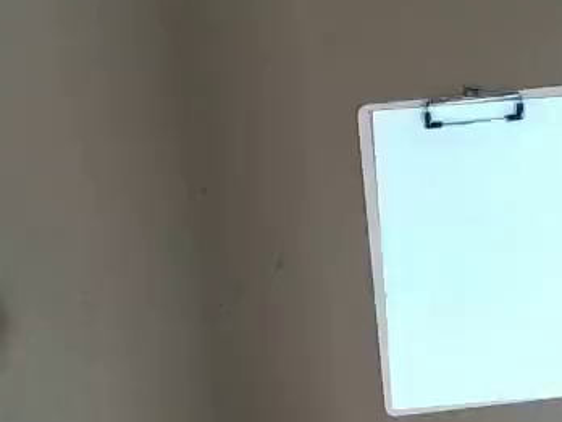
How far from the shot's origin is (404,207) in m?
0.606

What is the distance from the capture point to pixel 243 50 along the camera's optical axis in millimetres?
613

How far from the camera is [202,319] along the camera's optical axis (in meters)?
0.614

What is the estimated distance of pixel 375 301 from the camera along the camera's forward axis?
60.9 cm

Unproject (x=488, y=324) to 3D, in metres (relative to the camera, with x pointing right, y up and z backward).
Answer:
(0.206, -0.112, -0.603)

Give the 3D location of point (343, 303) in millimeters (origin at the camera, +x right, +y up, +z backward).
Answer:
(62, -91, -610)

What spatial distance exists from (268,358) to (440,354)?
6.72 inches

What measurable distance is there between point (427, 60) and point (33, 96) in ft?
1.233

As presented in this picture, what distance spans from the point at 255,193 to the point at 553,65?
310 millimetres

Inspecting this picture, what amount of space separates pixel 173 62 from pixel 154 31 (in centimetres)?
3.3

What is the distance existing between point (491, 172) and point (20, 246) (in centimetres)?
46.3

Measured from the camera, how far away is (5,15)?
0.619 meters

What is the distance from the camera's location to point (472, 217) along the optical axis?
1.976 feet

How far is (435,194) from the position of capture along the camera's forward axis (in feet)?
1.981

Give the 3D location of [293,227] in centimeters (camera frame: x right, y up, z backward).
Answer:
(1.2, -1.7, -61.2)

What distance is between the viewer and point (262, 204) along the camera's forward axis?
0.613 meters

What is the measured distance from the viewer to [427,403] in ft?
1.991
